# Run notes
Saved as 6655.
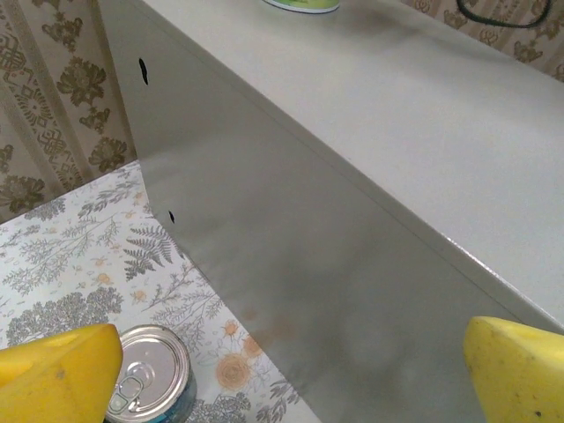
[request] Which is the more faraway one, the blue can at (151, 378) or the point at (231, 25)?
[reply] The blue can at (151, 378), it's more distant.
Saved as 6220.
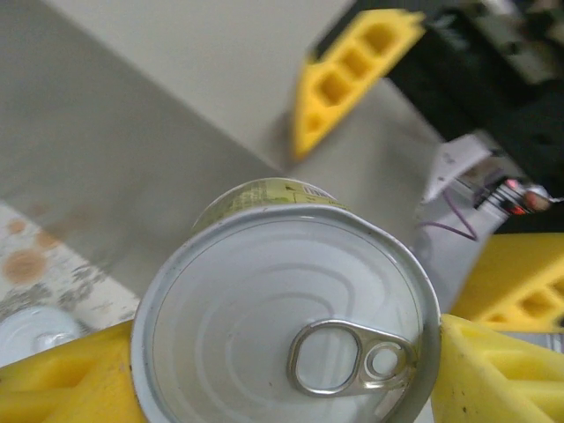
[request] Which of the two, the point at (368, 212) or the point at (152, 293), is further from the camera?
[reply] The point at (368, 212) is the more distant one.
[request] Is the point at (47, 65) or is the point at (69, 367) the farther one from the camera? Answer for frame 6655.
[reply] Farther: the point at (47, 65)
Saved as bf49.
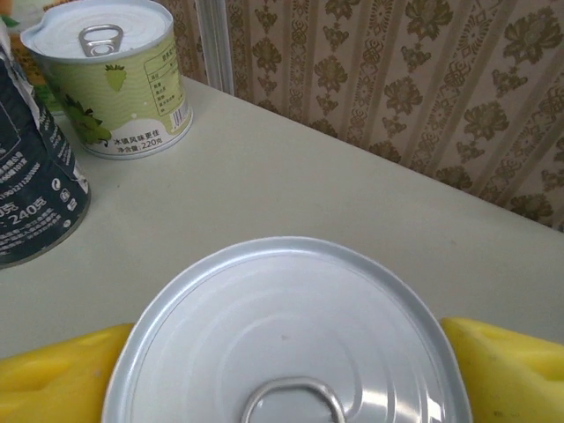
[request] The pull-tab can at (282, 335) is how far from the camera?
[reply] It's about 77 mm away.
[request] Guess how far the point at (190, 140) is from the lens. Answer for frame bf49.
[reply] 218 mm, roughly.
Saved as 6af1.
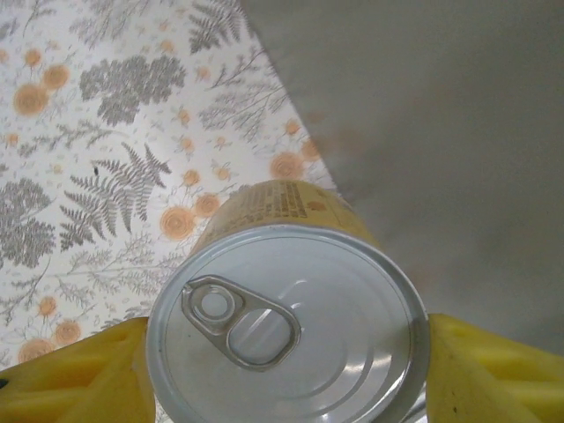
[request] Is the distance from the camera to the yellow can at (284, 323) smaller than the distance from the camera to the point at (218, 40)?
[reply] yep
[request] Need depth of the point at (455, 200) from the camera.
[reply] Estimated at 199 mm.
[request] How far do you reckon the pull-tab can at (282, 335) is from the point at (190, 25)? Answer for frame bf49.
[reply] They're about 722 mm apart.
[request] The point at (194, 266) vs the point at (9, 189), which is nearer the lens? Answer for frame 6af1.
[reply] It looks like the point at (194, 266) is nearer.
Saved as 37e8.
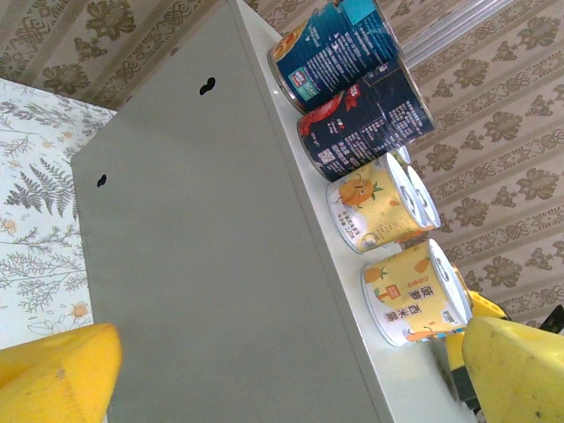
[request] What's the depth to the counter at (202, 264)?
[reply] It's about 341 mm away.
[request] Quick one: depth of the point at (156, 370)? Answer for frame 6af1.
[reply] About 86 mm.
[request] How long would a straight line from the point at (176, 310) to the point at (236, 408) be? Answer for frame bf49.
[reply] Close to 25 mm.
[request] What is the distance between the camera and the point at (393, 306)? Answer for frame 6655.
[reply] Looks like 193 mm.
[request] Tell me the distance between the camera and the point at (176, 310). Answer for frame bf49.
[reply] Its depth is about 80 mm.
